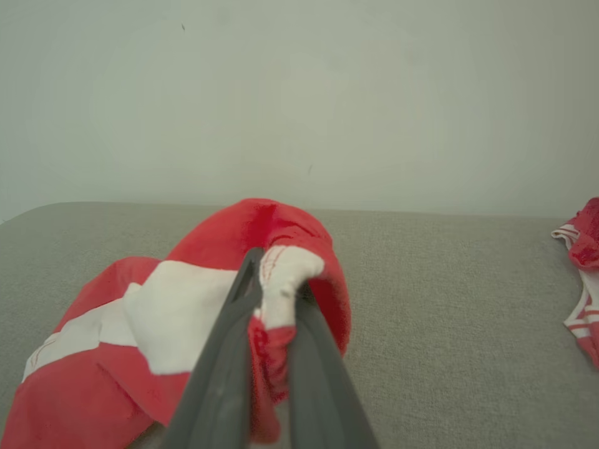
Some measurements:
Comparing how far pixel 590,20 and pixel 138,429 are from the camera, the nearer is pixel 138,429.
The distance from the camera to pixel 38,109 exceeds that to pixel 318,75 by sixteen centimetres.
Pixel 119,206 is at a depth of fifty-one centimetres.
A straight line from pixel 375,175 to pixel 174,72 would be thirty-nine centimetres long.
